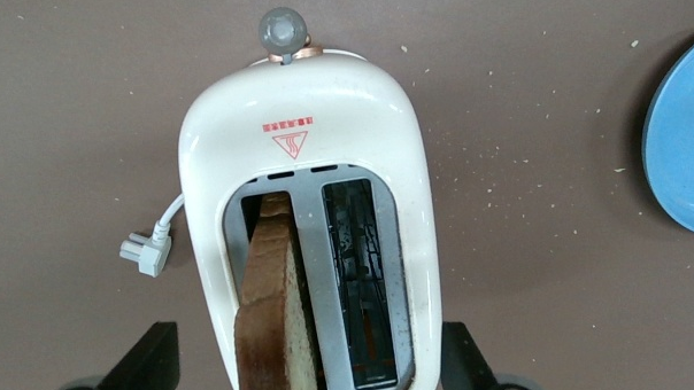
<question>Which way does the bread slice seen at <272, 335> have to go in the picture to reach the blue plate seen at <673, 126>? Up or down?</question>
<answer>Up</answer>
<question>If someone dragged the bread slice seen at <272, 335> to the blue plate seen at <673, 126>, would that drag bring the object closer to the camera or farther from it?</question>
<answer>Farther</answer>
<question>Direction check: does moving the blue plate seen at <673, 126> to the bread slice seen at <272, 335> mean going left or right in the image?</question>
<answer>Left</answer>
